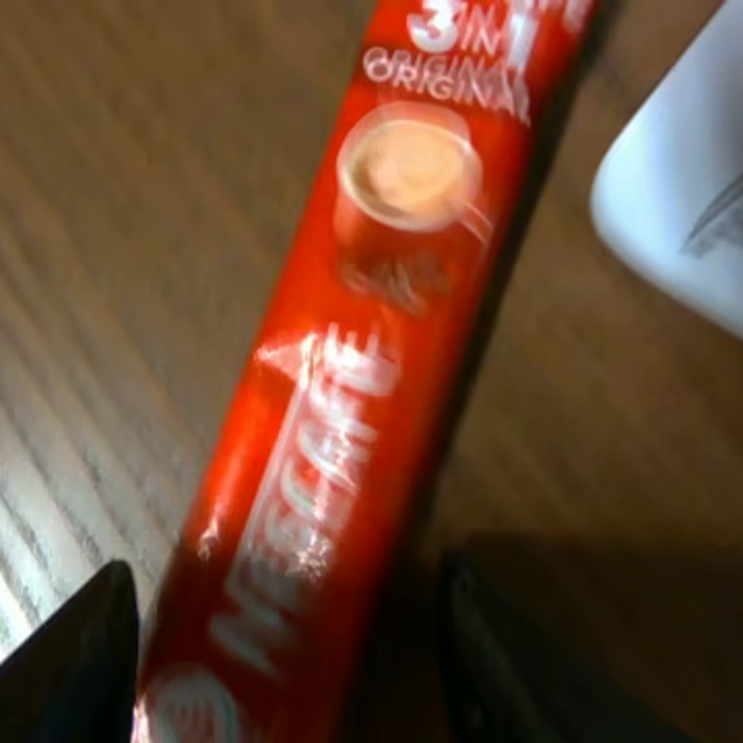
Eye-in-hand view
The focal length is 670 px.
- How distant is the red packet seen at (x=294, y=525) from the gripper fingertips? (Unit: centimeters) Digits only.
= 1.8
